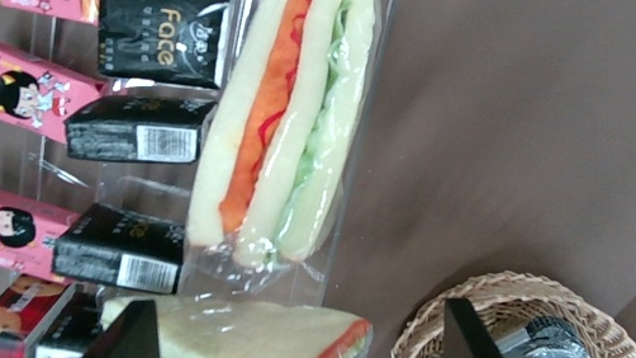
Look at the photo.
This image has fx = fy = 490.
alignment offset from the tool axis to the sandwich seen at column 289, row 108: Left: 0.3in; up: 2.3in.
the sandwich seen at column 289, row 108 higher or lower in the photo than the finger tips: Higher.
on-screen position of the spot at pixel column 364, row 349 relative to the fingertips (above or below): Below.
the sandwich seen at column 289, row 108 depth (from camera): 7.4in.
